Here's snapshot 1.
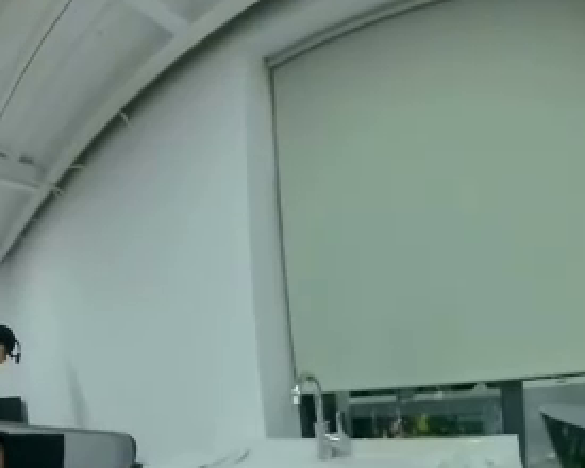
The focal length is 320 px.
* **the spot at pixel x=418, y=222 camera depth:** 104 centimetres
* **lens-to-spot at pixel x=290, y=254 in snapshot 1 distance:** 128 centimetres
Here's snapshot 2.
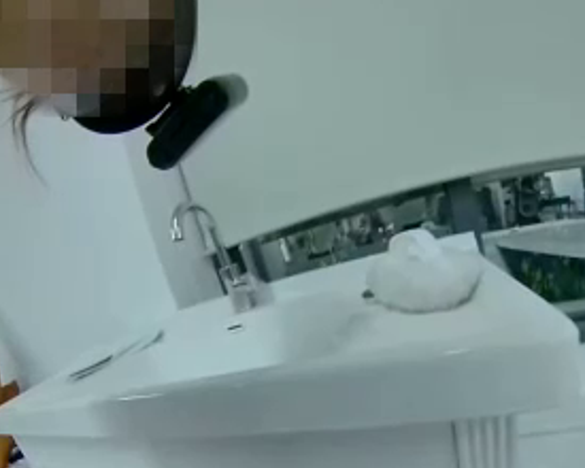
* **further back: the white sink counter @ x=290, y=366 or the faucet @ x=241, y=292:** The faucet
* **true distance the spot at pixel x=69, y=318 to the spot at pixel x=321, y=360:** 131 centimetres
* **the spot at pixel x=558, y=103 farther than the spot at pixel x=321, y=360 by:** 45 centimetres
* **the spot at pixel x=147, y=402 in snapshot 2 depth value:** 25 centimetres
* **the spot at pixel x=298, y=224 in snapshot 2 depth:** 92 centimetres
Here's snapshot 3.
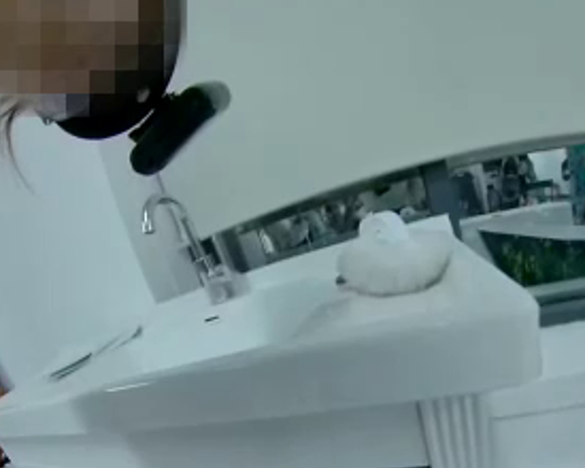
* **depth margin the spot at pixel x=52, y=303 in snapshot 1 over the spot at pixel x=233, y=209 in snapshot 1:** 92 centimetres
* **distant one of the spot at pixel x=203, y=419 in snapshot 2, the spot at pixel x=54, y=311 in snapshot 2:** The spot at pixel x=54, y=311 in snapshot 2
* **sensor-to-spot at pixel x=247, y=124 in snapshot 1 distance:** 139 centimetres
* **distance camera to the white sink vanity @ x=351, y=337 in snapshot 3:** 17 centimetres
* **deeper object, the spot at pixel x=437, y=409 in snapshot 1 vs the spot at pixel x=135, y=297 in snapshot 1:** The spot at pixel x=135, y=297 in snapshot 1
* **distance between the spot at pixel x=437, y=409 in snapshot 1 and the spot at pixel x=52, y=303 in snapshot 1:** 274 centimetres
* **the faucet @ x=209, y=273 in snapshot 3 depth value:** 71 centimetres
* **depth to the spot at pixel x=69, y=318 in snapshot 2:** 112 centimetres
